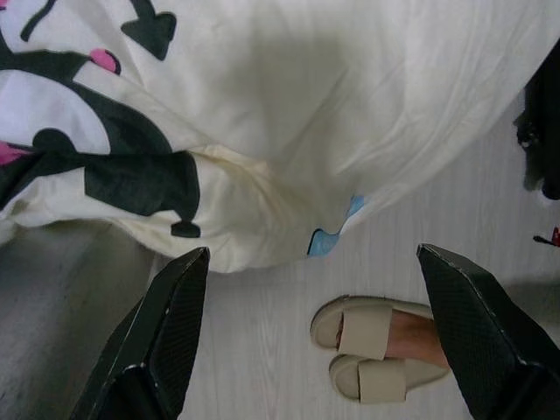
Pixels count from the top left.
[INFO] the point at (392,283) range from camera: 61 cm
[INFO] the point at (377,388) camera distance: 62 cm
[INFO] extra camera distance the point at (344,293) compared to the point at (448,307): 51 cm
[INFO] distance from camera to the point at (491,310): 8 cm
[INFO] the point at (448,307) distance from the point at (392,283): 55 cm
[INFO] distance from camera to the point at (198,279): 10 cm
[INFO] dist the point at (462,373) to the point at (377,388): 61 cm
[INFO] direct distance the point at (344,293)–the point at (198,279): 54 cm
